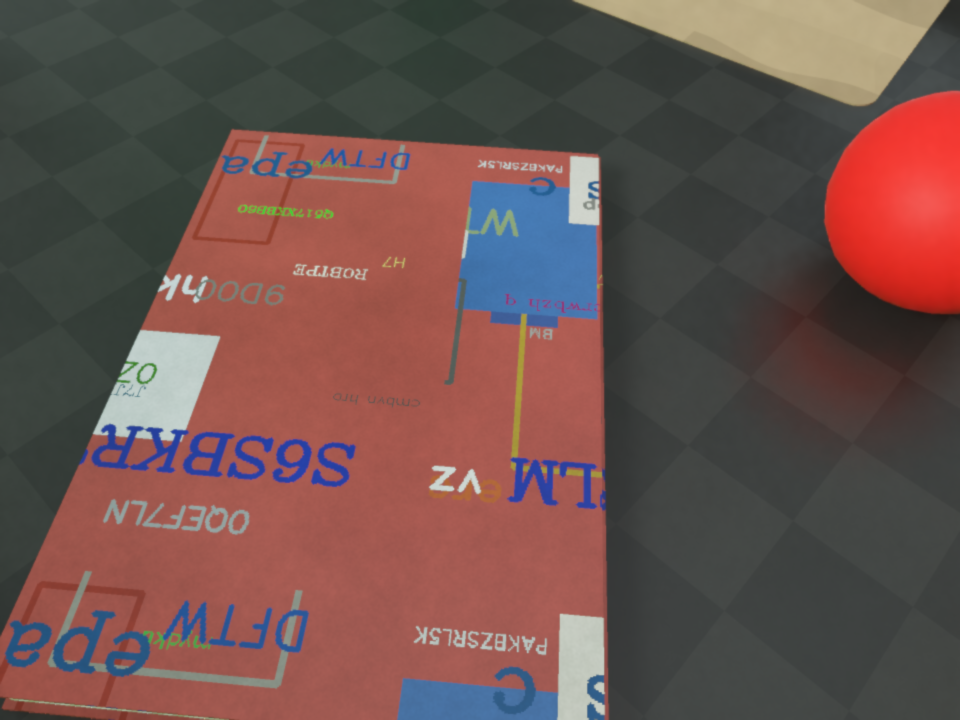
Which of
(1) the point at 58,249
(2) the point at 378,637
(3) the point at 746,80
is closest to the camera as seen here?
(2) the point at 378,637

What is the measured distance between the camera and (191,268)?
24.8cm

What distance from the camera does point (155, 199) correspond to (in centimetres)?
28.7

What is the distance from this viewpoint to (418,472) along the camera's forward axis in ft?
0.67

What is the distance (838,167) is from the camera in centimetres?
24.8

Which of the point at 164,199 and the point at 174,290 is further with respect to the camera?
the point at 164,199

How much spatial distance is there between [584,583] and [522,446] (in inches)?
1.59

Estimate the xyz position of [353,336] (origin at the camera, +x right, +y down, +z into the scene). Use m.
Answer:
(-0.038, -0.007, 0.232)

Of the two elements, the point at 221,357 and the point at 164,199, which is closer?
the point at 221,357

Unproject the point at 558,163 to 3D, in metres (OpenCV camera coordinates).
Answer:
(0.028, -0.071, 0.283)

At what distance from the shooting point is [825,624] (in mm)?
196

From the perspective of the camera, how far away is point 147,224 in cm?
27.9

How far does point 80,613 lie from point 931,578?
21.1 cm

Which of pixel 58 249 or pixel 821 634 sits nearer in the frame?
pixel 821 634

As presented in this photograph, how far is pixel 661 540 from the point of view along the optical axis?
0.21m

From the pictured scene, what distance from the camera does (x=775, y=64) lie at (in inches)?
13.68

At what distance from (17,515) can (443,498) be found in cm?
11.6

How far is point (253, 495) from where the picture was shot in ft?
0.66

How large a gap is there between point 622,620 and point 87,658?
125 millimetres

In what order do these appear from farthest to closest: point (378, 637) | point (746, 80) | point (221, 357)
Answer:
point (746, 80), point (221, 357), point (378, 637)

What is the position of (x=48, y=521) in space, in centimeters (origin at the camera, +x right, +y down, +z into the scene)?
(-11.6, 4.3, 20.9)

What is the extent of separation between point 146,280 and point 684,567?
0.19 m

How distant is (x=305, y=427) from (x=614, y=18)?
0.868 feet
